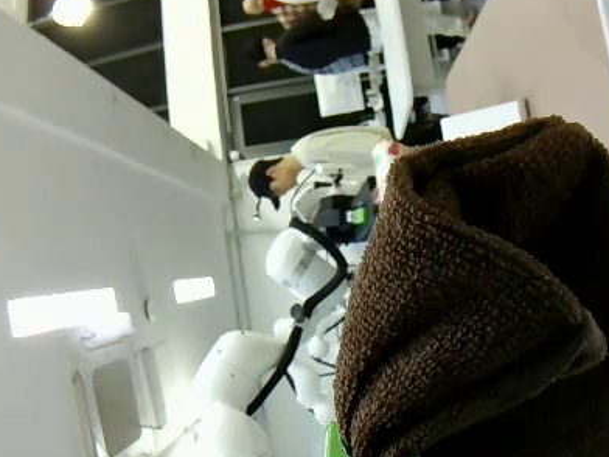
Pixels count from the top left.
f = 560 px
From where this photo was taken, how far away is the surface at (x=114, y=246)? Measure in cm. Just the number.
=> 343.2
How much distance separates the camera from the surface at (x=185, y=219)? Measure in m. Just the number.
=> 4.835
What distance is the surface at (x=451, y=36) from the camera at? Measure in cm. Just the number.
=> 389.8
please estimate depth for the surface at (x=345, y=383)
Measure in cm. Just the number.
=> 11.9
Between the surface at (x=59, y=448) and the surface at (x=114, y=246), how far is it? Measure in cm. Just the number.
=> 139.2
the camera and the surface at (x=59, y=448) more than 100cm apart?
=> Yes.
